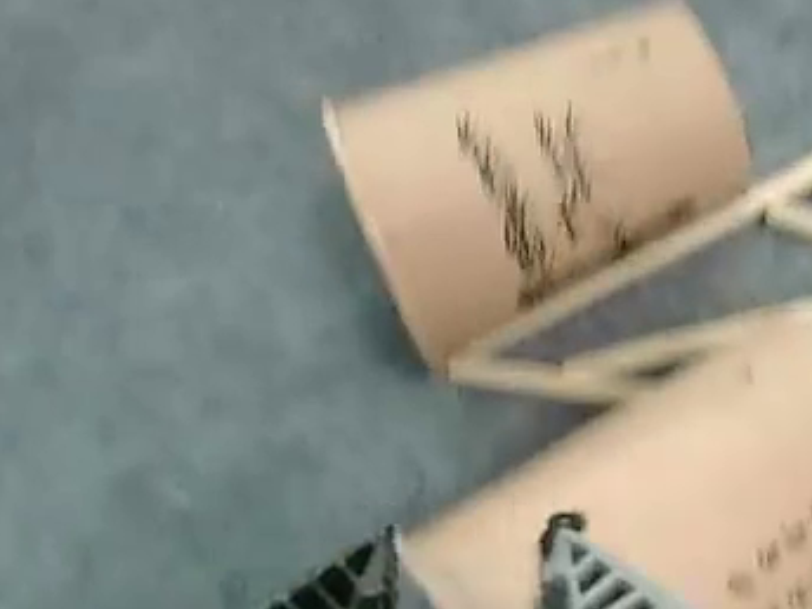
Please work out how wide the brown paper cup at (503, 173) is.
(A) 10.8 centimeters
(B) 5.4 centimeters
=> B
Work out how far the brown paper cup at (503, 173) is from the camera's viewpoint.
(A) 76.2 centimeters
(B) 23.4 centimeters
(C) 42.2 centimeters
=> B
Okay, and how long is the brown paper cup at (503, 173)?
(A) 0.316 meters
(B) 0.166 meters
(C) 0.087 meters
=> C
